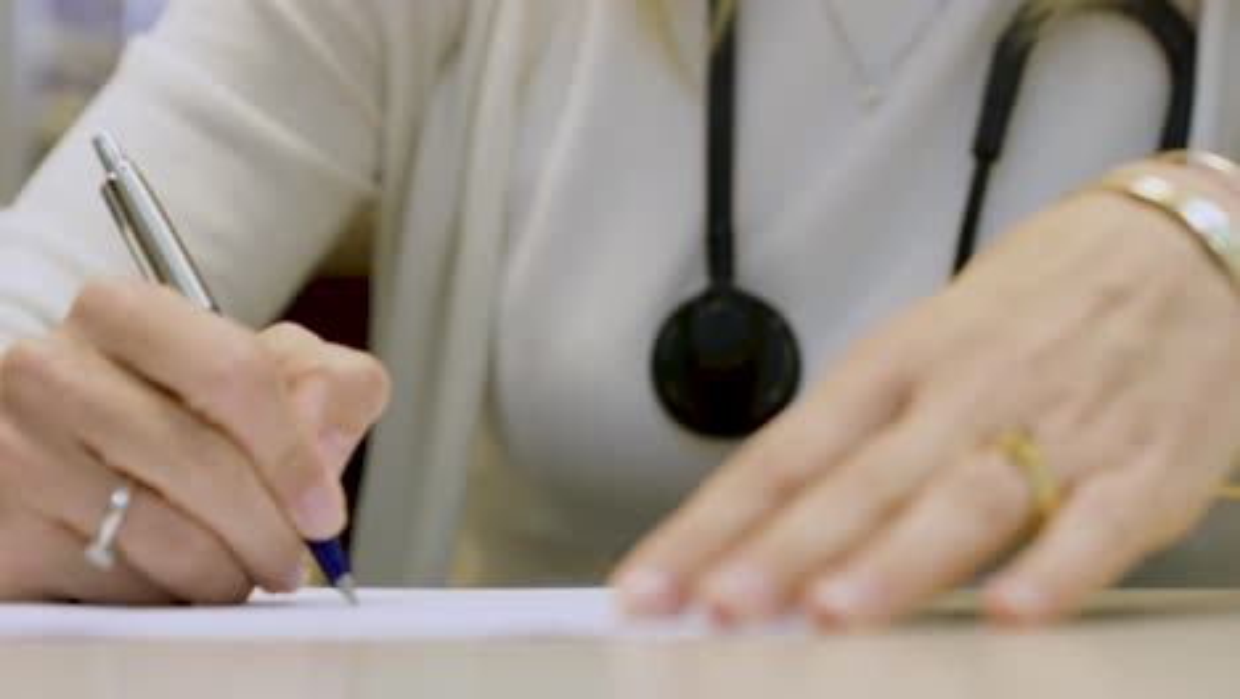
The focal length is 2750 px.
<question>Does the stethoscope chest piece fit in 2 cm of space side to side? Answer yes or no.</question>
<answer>no</answer>
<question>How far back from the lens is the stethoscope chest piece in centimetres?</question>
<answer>about 85.1 cm</answer>
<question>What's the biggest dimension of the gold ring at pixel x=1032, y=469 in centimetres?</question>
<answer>about 2.0 cm</answer>
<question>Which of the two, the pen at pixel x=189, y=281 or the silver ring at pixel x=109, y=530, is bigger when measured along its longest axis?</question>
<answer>the pen</answer>
